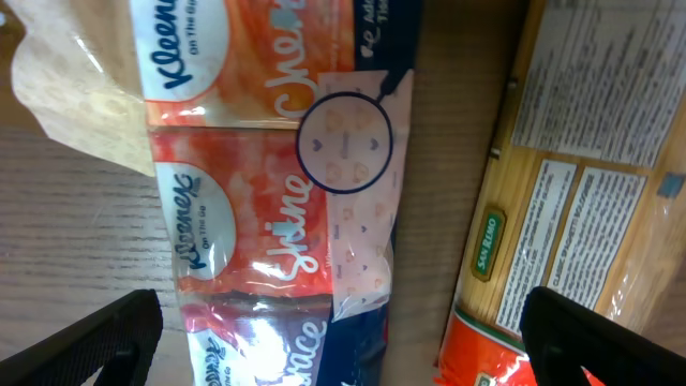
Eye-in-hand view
(1) Could you estimate how much farther pixel (423, 29) is from the camera than pixel (360, 290)?
A: 2.7 cm B: 4.0 cm
Solution: A
(2) Of pixel (296, 29) and pixel (452, 188), which lies nearer to the camera?
A: pixel (452, 188) B: pixel (296, 29)
Solution: B
(3) Depth-wise, which is further back, pixel (488, 179) or pixel (370, 283)?
A: pixel (370, 283) B: pixel (488, 179)
Solution: B
